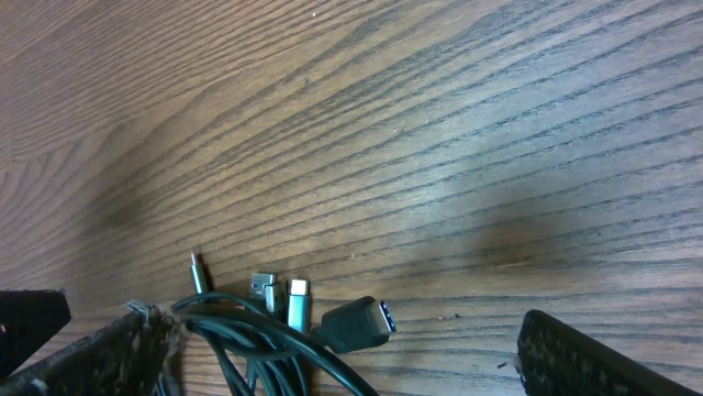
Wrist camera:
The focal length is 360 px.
| the small connector located at (x=357, y=328) depth (from camera) | 10 centimetres |
